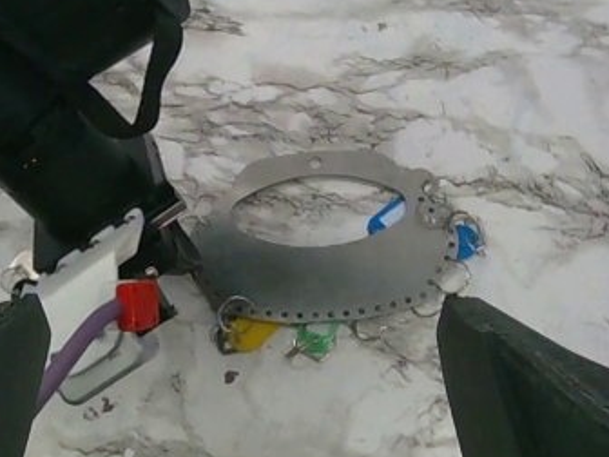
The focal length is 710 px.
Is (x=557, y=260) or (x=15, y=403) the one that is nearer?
(x=15, y=403)

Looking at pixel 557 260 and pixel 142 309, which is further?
pixel 557 260

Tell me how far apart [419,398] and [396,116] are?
0.192 meters

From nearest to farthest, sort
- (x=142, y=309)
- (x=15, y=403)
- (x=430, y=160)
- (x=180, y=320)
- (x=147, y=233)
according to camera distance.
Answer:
1. (x=15, y=403)
2. (x=142, y=309)
3. (x=147, y=233)
4. (x=180, y=320)
5. (x=430, y=160)

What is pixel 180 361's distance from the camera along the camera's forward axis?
0.443 m

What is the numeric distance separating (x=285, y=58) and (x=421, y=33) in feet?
0.331

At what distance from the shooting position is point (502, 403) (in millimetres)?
111

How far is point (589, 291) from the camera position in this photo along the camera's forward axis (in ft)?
1.451

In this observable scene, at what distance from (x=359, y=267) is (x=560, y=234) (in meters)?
0.128

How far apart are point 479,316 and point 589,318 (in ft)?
1.121

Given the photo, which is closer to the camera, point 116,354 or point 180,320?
point 116,354

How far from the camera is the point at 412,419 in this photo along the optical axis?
16.58 inches

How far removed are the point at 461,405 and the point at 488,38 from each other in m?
0.429

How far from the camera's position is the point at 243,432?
0.425m

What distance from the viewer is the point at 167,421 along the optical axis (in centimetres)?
43.0

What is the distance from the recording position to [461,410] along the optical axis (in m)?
0.136

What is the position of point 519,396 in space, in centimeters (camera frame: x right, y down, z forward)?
(3.1, 2.4, 10.4)

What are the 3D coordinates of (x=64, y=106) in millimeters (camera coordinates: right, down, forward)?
(-107, -54, 309)

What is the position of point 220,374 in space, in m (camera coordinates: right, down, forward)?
(-0.053, 0.090, 0.438)

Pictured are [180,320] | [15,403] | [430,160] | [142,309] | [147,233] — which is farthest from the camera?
[430,160]

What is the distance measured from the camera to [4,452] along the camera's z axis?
12.2 centimetres

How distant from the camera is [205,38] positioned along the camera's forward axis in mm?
535

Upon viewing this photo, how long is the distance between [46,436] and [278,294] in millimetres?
168
